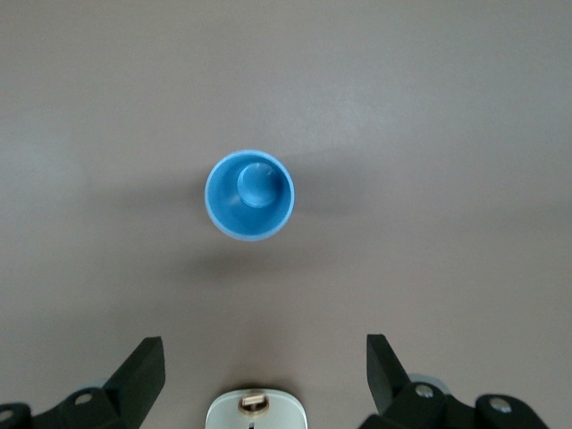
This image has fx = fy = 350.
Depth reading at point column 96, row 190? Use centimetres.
Approximately 42.5 cm.
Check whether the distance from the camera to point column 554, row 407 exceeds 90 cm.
no
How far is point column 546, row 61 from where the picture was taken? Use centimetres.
Around 39.7 cm.
